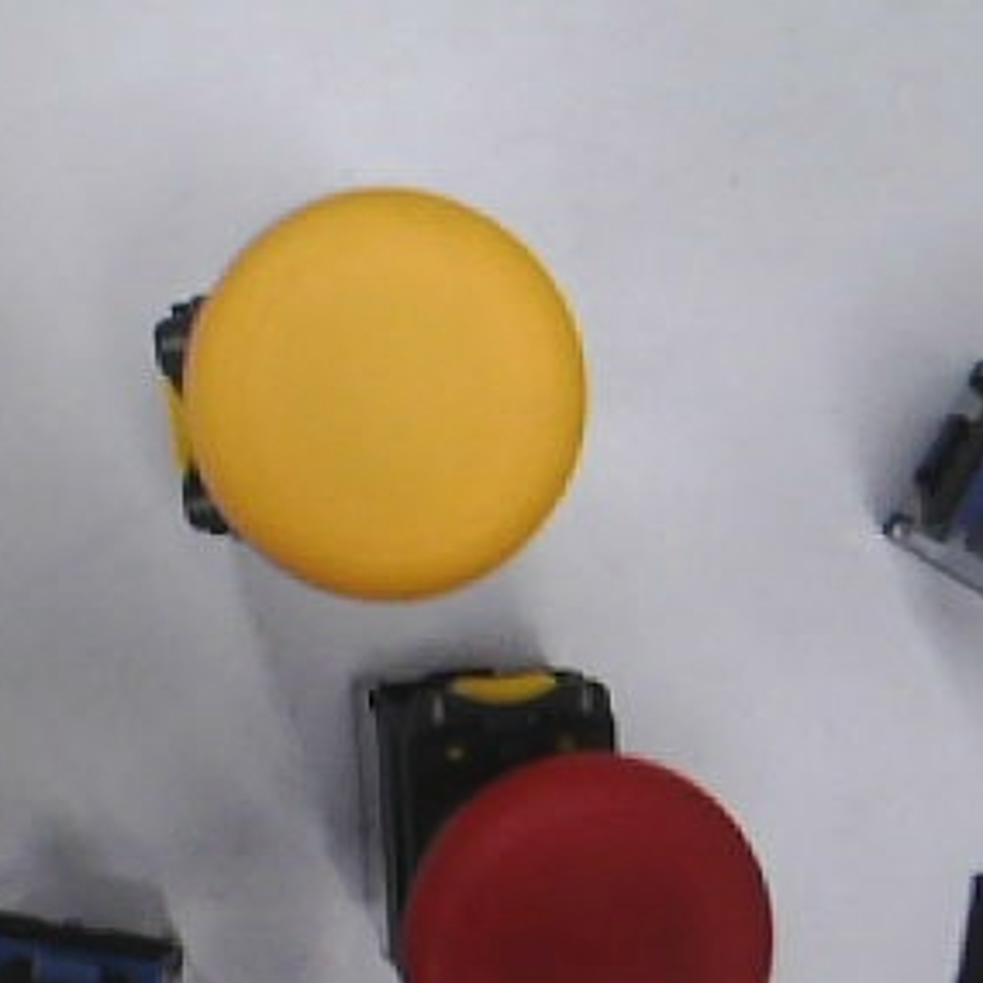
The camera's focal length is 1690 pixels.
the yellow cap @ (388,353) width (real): 3.8 centimetres
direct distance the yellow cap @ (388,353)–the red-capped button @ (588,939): 6.1 centimetres
